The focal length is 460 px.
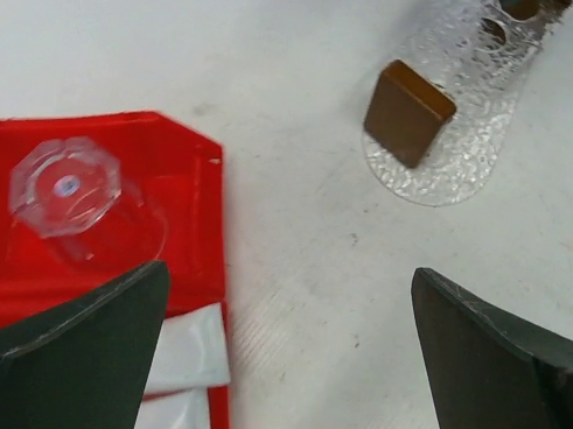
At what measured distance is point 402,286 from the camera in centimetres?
35.3

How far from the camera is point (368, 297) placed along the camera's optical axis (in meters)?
0.349

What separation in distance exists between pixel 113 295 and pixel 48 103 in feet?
1.155

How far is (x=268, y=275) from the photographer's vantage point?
35.4 cm

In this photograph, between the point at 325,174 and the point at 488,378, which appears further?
the point at 325,174

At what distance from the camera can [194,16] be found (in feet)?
1.445

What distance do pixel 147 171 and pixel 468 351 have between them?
0.313 metres

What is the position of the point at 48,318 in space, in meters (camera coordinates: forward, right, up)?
(0.097, -0.050, -0.022)

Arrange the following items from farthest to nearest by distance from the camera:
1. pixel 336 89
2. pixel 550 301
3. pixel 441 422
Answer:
pixel 336 89 → pixel 550 301 → pixel 441 422

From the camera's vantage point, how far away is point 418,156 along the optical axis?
36.0 cm

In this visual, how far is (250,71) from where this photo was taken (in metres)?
0.420

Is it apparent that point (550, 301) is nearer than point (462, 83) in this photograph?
Yes

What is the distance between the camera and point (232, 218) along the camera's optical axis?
0.370m

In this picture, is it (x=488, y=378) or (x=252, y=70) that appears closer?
(x=488, y=378)

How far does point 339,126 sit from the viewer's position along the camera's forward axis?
40.1 centimetres

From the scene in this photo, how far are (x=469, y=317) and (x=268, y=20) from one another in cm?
40.6

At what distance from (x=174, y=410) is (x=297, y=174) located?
202 mm

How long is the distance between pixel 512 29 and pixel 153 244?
1.145ft

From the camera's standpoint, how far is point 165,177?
0.370 metres

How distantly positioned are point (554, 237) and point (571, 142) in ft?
0.313

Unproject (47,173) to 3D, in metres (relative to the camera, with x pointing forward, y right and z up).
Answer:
(0.276, -0.141, 0.024)

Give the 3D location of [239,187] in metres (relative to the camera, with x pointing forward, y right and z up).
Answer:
(0.379, -0.038, 0.022)

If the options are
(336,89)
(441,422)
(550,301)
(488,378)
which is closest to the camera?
(488,378)
